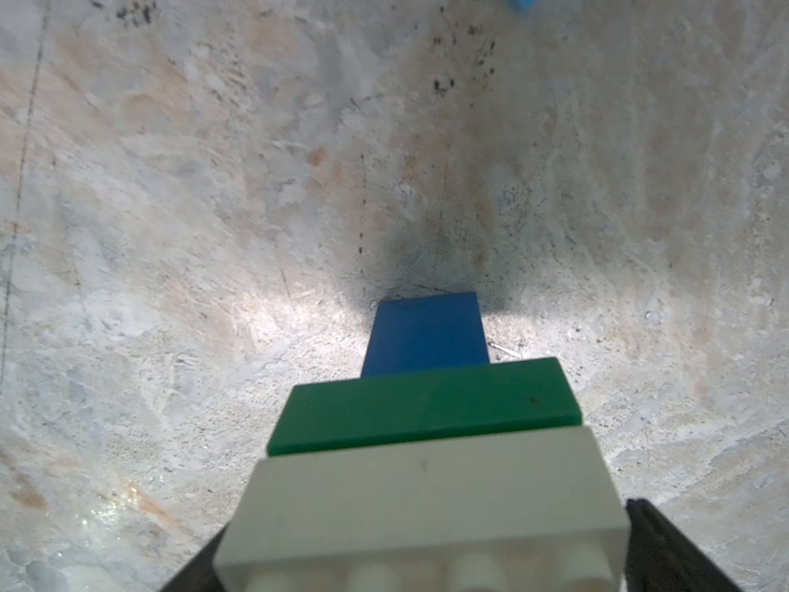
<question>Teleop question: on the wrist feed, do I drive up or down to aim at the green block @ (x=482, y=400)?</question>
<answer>Move the hand up.</answer>
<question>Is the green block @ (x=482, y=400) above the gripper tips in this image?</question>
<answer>Yes.</answer>
